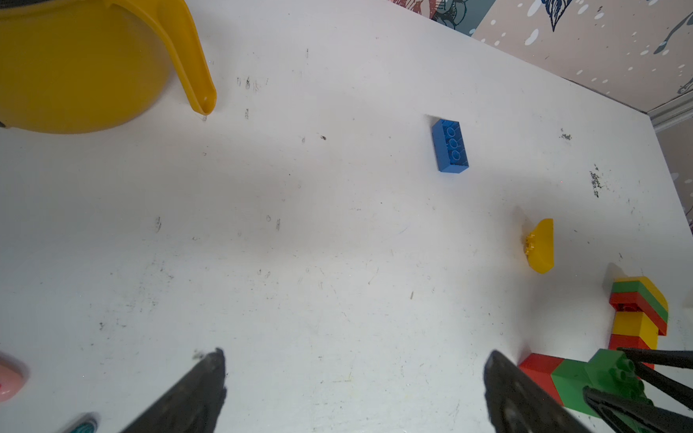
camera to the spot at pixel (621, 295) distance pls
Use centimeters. Around 38.3cm
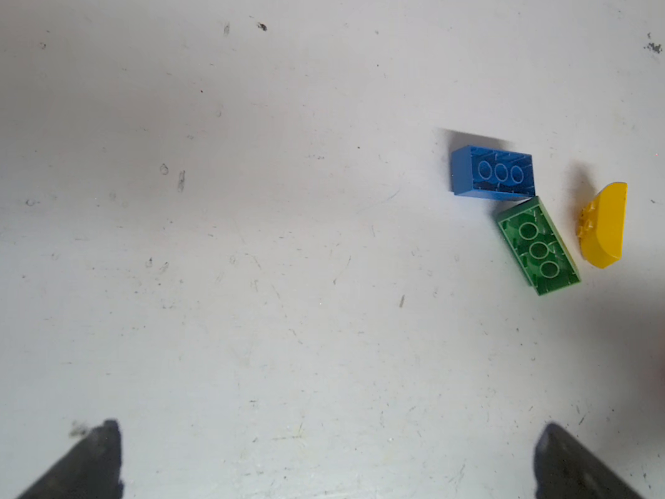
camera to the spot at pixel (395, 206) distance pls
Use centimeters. Around 29.4cm
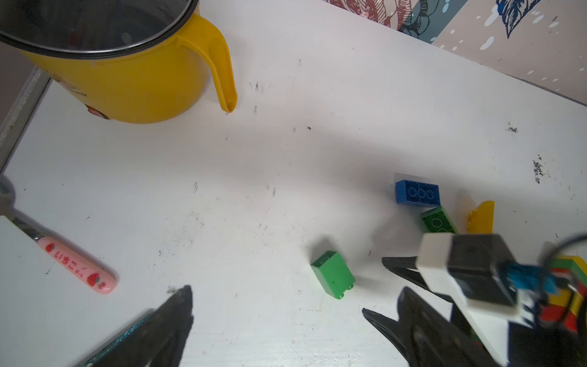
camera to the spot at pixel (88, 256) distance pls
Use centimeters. Around 21.9cm
